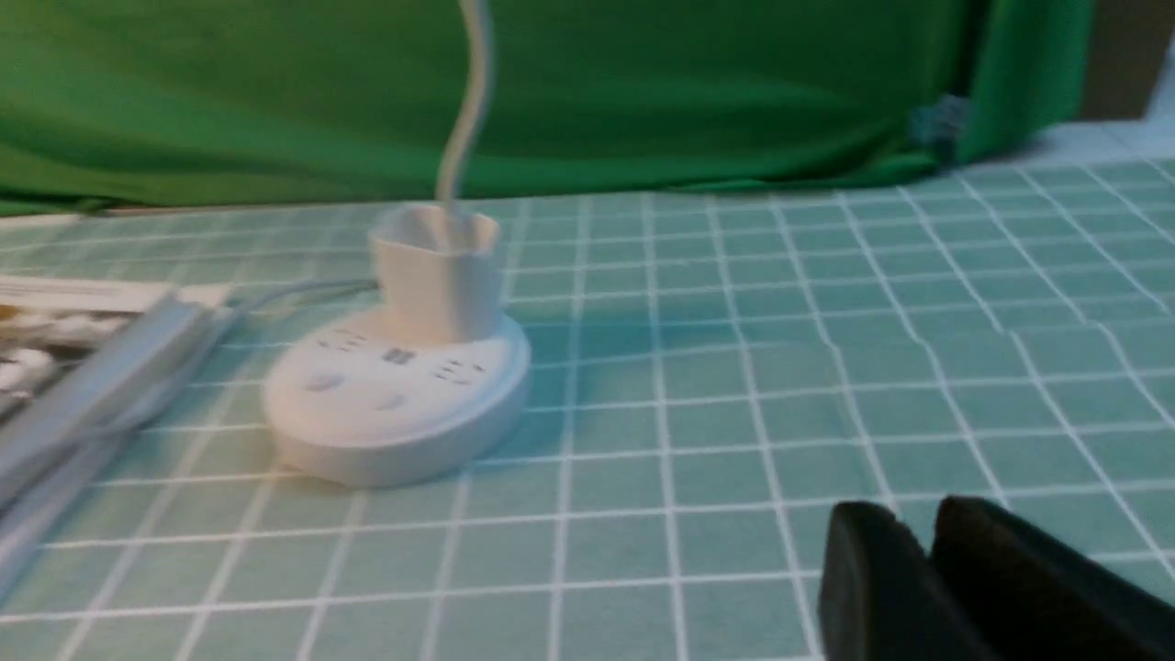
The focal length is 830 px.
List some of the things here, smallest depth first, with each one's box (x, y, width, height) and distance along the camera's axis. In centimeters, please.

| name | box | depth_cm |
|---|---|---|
| white round device | [263, 306, 267, 181] | 39.8 |
| green cloth | [0, 160, 1175, 501] | 44.6 |
| green cloth | [957, 0, 136, 162] | 60.7 |
| green cloth | [0, 0, 1091, 214] | 65.1 |

